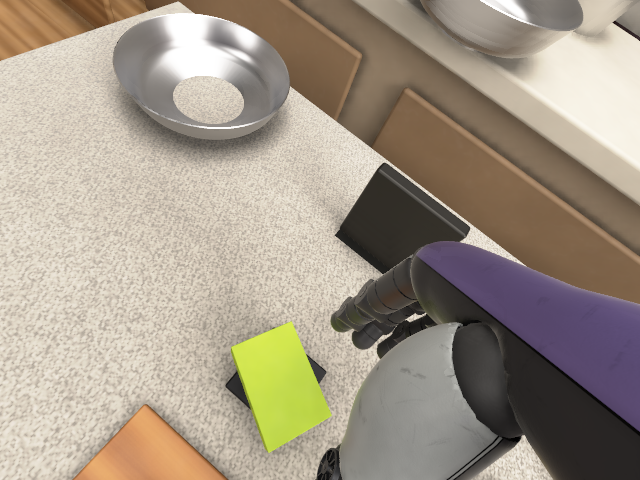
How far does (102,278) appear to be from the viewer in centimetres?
44.7

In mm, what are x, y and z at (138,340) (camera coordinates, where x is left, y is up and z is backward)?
(239, -132, -424)

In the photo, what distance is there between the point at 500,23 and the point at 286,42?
57.9 centimetres

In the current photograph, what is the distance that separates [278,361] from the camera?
389 mm

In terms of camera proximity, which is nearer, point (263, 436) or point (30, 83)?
point (263, 436)

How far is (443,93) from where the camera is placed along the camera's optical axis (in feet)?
2.48

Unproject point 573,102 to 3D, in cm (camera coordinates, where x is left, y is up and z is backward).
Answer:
(-49.2, 26.7, -62.6)

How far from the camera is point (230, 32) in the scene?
0.66 m

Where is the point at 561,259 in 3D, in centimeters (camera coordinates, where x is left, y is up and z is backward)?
(-61.9, -5.0, -82.7)

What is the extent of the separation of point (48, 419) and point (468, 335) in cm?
47.1

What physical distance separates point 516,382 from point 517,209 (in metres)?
0.84

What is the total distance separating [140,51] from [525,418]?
754mm

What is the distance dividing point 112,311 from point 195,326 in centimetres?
10.8

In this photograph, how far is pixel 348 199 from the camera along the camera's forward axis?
621 millimetres

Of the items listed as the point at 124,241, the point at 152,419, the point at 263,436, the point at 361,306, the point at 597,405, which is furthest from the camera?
the point at 124,241

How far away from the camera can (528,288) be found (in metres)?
0.12

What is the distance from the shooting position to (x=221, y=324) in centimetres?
46.0

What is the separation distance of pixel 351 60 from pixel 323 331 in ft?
2.21

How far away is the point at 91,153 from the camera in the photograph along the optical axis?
0.53 m

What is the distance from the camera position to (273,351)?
0.39 meters

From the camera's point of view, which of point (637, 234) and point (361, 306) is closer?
point (361, 306)

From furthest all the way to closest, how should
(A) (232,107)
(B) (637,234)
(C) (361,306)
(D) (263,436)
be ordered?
(B) (637,234), (A) (232,107), (D) (263,436), (C) (361,306)

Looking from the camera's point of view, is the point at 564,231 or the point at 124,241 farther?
the point at 564,231
